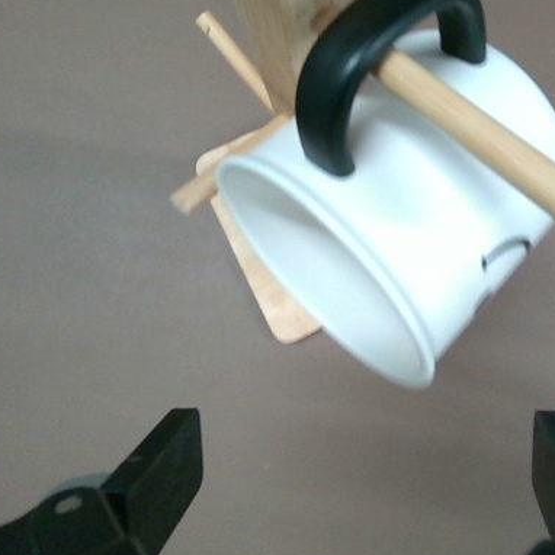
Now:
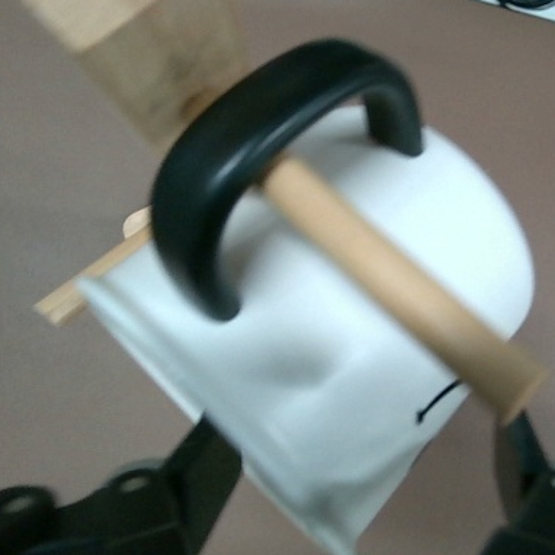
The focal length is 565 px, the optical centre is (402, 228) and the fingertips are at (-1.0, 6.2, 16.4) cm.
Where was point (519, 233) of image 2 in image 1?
out of view
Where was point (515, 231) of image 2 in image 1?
[554, 126]
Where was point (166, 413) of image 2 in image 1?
[240, 331]
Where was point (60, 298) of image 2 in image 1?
[190, 190]
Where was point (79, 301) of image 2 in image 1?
[207, 190]
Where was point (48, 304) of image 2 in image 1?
[180, 195]
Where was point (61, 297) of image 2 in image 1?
[191, 188]
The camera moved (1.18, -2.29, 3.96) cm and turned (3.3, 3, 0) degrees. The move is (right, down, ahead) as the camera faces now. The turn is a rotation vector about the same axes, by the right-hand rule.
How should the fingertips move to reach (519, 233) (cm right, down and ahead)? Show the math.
In image 1: out of view, so can't triangulate
Depth by eye ≈ 14.7 cm
Right of the camera = (x - centre x) × depth / focal length = (519 - 402) × 14.7 / 565 = 3.0 cm
Down from the camera = (y - centre y) × depth / focal length = (233 - 228) × 14.7 / 565 = 0.1 cm
From the fingertips = (right, down, depth) - fingertips = (3.0, 0.1, 14.7) - (-1.0, 6.2, 16.4) = (4.0, -6.1, -1.7) cm
Between the fingers? no
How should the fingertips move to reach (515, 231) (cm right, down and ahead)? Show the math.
In image 1: (554, 126)
Lens distortion: small
With the camera's turn undone = (554, 126) rotated by (-3.3, -3, 0) degrees = (522, 160)
Disparity in y = 160 - 231 = -71 px
Pixels from centre = 160 - 228 = -68 px
Depth = (focal length × move down - pixels from centre × move ahead) / disparity = (565 × (-2.29) - (-68) × 3.96) / (-71) = (-1293.85 - (-269.28)) / (-71) = -1024.57 / (-71) = 14.4 cm
Right of the camera = (x - centre x) × depth / focal length = (515 - 402) × 14.4 / 565 = 2.9 cm
Down from the camera = (y - centre y) × depth / focal length = (231 - 228) × 14.4 / 565 = 0.1 cm
From the fingertips = (right, down, depth) - fingertips = (2.9, 0.1, 14.4) - (-1.0, 6.2, 16.4) = (3.9, -6.1, -2.0) cm
Between the fingers? no
